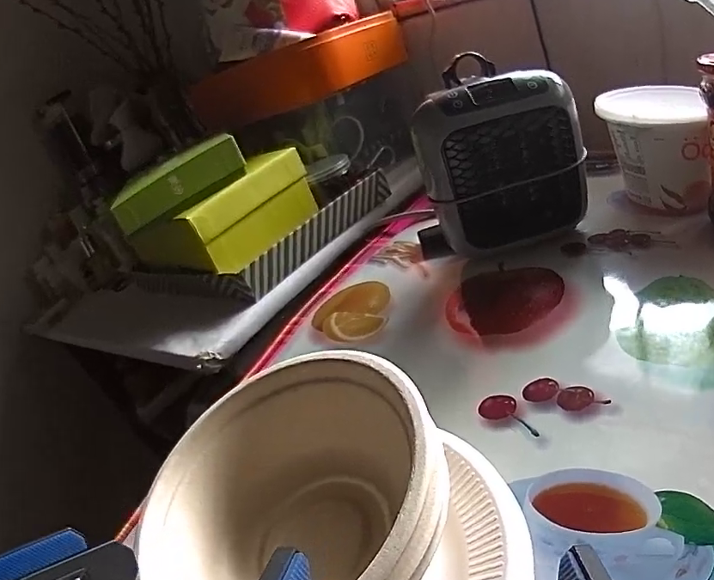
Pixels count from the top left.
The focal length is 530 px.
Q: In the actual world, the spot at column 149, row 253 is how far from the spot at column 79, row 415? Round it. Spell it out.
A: Fifty-six centimetres
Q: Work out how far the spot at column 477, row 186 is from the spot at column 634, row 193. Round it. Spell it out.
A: Fifteen centimetres
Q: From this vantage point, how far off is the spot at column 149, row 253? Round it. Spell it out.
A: Sixty-eight centimetres
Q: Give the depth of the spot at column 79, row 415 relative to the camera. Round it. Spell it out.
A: One hundred one centimetres
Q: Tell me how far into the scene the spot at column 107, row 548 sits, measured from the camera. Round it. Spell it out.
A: Fifteen centimetres
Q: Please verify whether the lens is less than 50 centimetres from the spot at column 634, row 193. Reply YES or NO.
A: YES
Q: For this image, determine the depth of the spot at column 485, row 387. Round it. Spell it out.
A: Twenty-nine centimetres
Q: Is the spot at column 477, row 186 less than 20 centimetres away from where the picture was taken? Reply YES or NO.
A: NO
